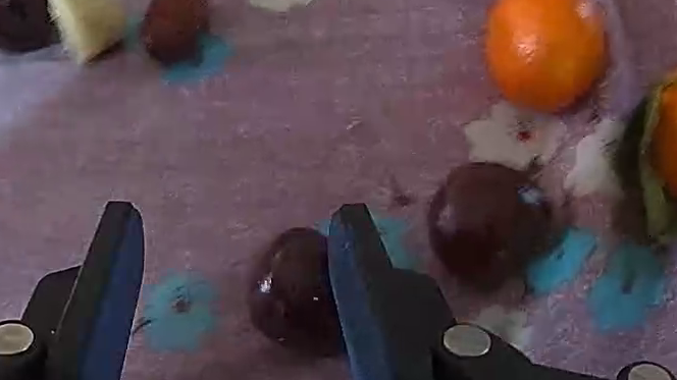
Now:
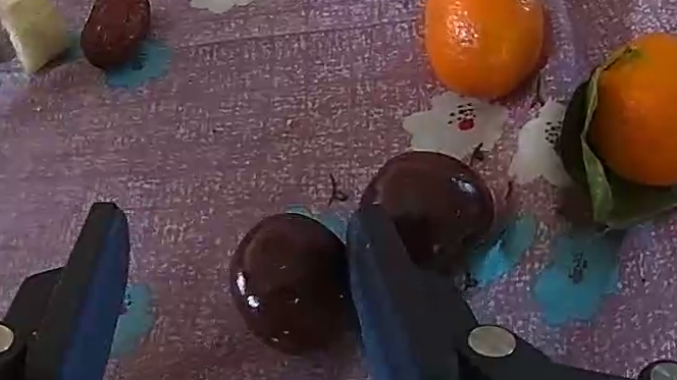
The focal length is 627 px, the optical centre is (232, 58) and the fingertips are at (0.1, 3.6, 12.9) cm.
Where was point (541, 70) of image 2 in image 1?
[598, 87]
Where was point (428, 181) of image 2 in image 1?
[494, 190]
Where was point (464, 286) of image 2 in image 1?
[521, 293]
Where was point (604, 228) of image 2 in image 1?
[654, 242]
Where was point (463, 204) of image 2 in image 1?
[526, 213]
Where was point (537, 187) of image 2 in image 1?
[593, 200]
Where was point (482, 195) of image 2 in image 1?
[542, 205]
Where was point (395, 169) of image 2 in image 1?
[462, 176]
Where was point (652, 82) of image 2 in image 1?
out of view
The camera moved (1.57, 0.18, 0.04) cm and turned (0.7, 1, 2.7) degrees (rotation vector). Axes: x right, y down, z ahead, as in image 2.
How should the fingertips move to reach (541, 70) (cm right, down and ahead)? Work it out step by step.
In image 1: (598, 87)
Lens distortion: too large to triangulate
Estimated depth ≈ 14.9 cm
Right of the camera ≈ 8.1 cm
Down from the camera ≈ 0.3 cm
Offset = (right, down, depth) − fingertips = (8.1, 0.3, 14.9) − (0.1, 3.6, 12.9) = (8.0, -3.3, 2.0) cm
If I closed now, would that point be between the fingertips? no
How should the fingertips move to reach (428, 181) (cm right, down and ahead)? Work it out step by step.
In image 1: (494, 190)
Lens distortion: too large to triangulate
Estimated depth ≈ 12.9 cm
Right of the camera ≈ 4.3 cm
Down from the camera ≈ 2.7 cm
Offset = (right, down, depth) − fingertips = (4.3, 2.7, 12.9) − (0.1, 3.6, 12.9) = (4.2, -0.9, 0.0) cm
If I closed now, would that point be between the fingertips? maybe
